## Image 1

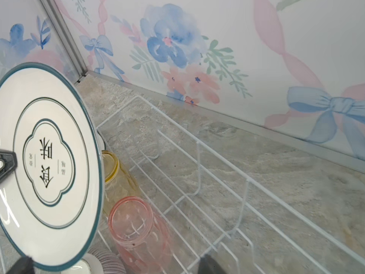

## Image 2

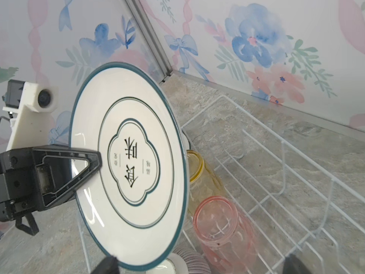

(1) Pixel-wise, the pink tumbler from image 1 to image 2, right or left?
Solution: Right
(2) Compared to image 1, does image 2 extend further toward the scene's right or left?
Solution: Left
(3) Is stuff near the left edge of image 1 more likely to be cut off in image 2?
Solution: No
